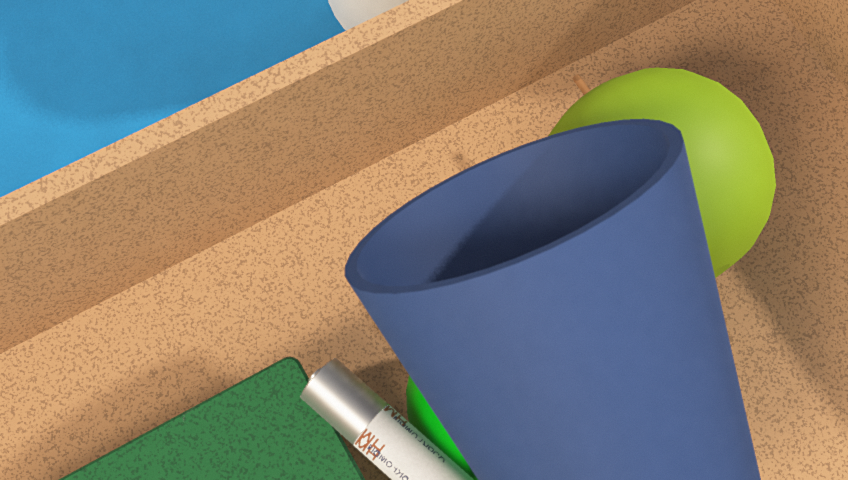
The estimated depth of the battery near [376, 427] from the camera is 31.7 centimeters.
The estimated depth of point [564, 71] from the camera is 41.5 centimeters.
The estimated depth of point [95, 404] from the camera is 37.1 centimeters.
